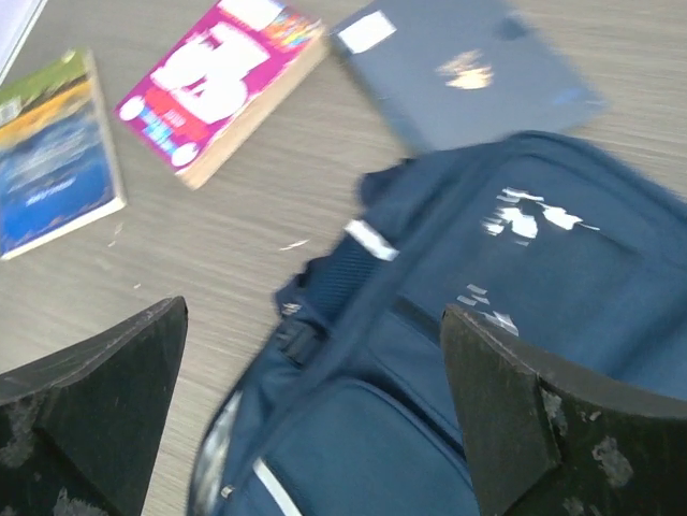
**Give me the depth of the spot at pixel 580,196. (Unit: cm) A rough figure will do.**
28 centimeters

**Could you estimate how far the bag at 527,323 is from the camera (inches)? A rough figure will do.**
11 inches

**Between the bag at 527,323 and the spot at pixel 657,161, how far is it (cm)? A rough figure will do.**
23 centimeters

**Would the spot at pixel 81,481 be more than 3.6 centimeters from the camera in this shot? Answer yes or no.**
yes

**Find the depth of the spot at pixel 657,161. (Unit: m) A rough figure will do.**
0.40 meters

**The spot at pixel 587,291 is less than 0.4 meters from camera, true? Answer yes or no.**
yes

